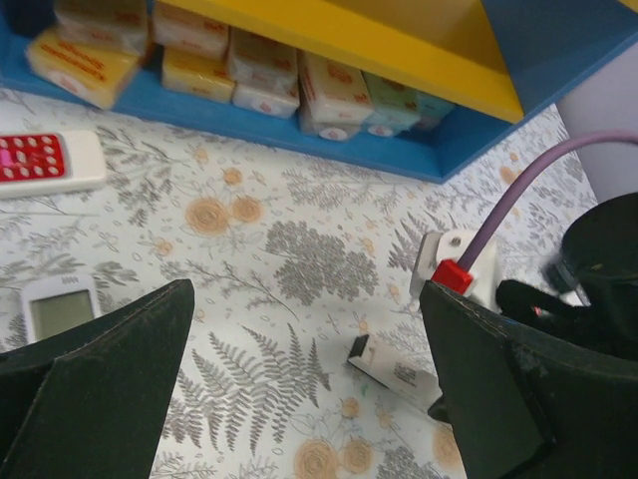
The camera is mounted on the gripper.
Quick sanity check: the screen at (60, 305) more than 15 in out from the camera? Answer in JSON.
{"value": false}

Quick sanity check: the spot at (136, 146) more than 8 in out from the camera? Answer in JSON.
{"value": true}

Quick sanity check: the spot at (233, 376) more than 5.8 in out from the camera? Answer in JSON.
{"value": true}

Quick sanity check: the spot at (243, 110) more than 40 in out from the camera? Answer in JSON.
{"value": false}

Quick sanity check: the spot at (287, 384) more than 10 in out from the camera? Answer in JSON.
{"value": true}

